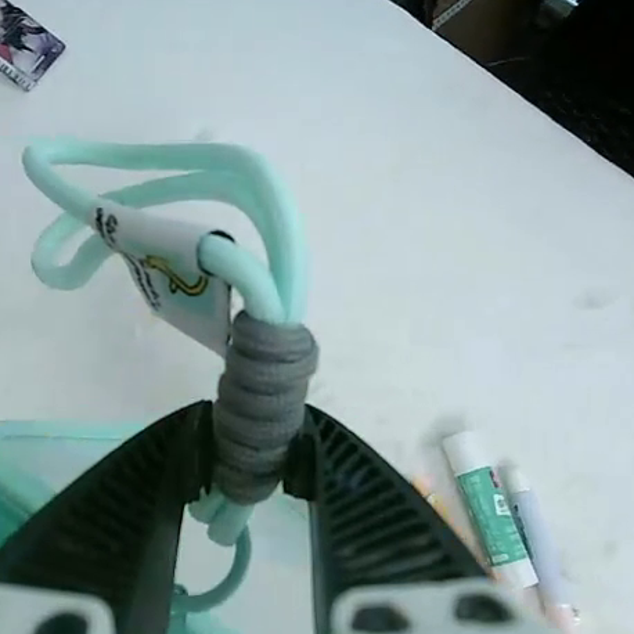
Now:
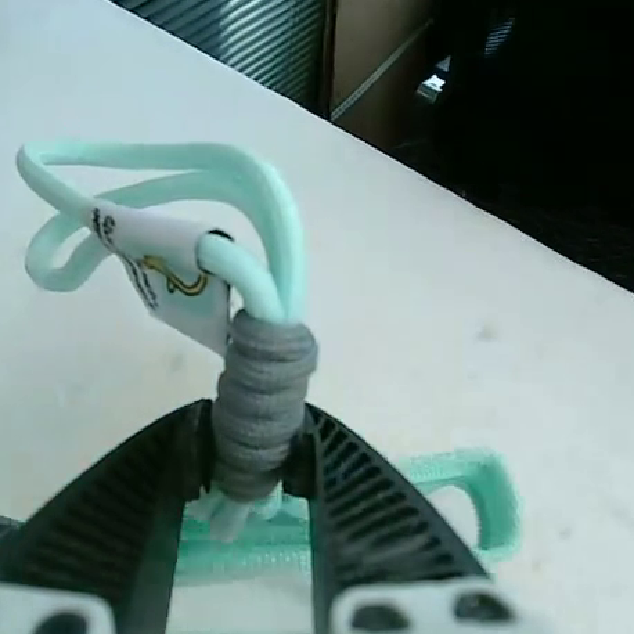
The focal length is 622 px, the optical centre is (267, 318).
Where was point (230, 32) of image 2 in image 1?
out of view
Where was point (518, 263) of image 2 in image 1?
out of view
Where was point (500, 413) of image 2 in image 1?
[592, 388]
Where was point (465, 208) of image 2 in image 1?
[586, 154]
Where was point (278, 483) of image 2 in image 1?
on the gripper
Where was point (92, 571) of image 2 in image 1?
on the gripper
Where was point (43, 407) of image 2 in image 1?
[120, 328]
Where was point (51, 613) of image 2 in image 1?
on the gripper
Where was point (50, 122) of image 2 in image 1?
[142, 18]
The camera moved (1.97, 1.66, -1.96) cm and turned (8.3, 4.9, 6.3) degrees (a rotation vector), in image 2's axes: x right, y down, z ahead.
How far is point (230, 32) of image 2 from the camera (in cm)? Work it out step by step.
In image 1: out of view, so can't triangulate
Depth by eye ≈ 103.5 cm
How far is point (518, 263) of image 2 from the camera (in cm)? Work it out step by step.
In image 1: out of view, so can't triangulate
Depth by eye ≈ 48.1 cm
